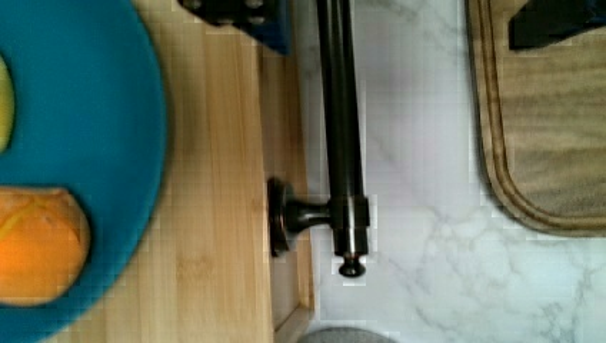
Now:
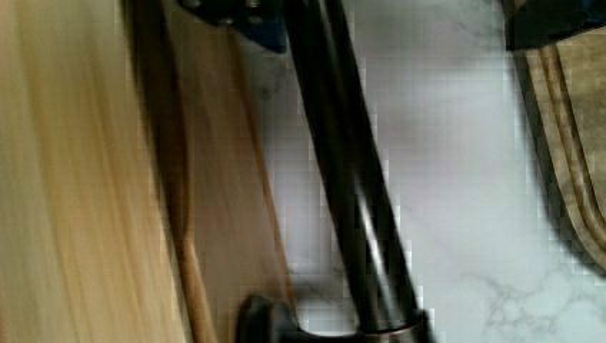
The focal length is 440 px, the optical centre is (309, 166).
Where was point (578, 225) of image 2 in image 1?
[492, 177]
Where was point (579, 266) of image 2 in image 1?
[494, 209]
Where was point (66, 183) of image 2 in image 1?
[217, 87]
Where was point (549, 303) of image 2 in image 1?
[471, 229]
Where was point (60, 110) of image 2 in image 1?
[219, 53]
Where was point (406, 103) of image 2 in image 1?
[398, 91]
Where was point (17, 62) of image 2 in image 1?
[201, 28]
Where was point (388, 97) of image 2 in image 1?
[387, 86]
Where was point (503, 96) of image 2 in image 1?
[460, 94]
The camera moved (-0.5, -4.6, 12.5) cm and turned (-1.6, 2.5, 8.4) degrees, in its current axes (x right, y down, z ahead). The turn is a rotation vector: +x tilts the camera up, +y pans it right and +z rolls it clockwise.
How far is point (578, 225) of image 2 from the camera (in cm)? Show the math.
Match in image 1: (492, 177)
Lens distortion: small
Without the rotation = (492, 177) rotated by (1.6, -2.5, -8.4) degrees = (469, 140)
Parallax in x = 469 - 578 = -109 px
Pixels from centre = 469 - 309 = 160 px
Depth = (focal length * move right - pixels from centre * move ahead) / parallax = (440 * (-0.5) - 160 * 12.5) / (-109) = (-220 - 2000) / (-109) = -2220 / (-109) = 20.4 cm
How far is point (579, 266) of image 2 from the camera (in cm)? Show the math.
Match in image 1: (494, 209)
Lens distortion: small
Without the rotation = (494, 209) rotated by (1.6, -2.5, -8.4) degrees = (475, 170)
Parallax in x = 475 - 579 = -104 px
Pixels from centre = 475 - 309 = 166 px
Depth = (focal length * move right - pixels from centre * move ahead) / parallax = (440 * (-0.5) - 166 * 12.5) / (-104) = (-220 - 2075) / (-104) = -2295 / (-104) = 22.1 cm
